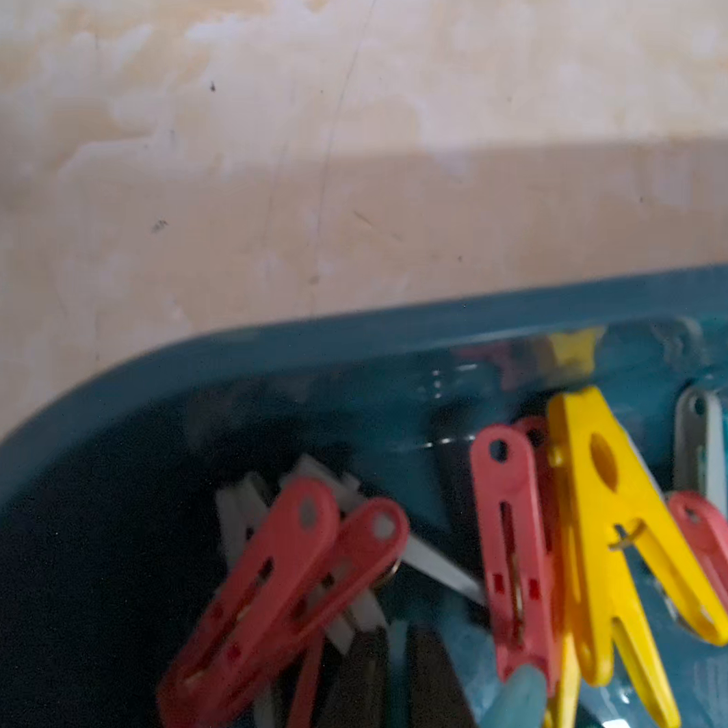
The lateral offset of the blurred red clothespin at (283, 611) from the gripper fingertips is 20mm left.
Per the wrist feed, pointing the jaws at the blurred red clothespin at (283, 611) needs a move up.
Measured from the camera, the blurred red clothespin at (283, 611) is 85mm away.
